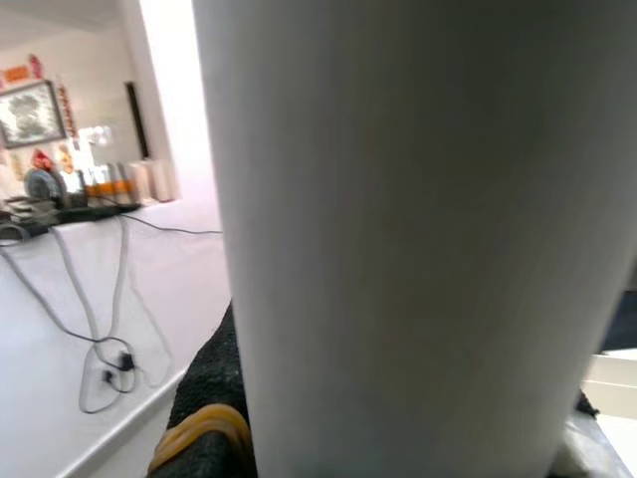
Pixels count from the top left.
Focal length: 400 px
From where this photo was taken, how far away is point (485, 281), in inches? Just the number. 1.8
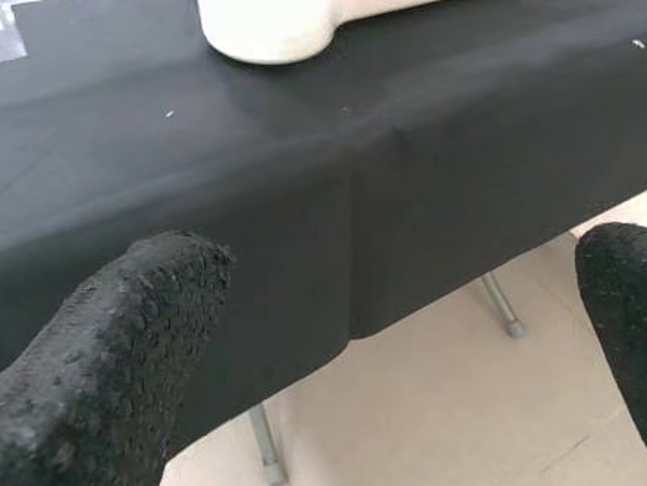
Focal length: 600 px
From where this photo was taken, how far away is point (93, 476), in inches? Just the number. 2.5
